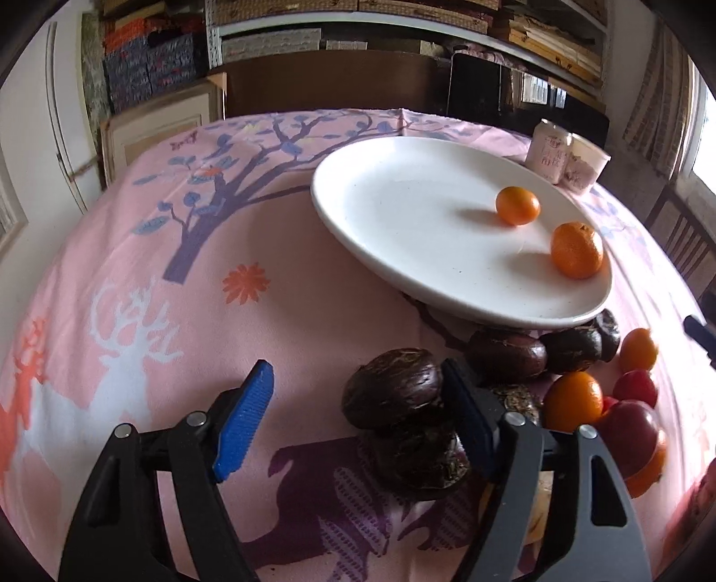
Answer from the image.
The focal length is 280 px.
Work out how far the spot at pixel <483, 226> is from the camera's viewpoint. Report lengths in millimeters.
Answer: 206 mm
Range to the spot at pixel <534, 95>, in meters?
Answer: 1.565 m
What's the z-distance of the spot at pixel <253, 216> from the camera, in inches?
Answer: 8.3 in
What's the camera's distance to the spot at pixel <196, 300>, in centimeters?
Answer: 15.4 cm
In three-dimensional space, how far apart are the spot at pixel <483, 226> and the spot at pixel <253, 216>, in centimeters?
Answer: 19.0 cm
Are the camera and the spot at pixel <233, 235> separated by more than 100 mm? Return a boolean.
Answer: true
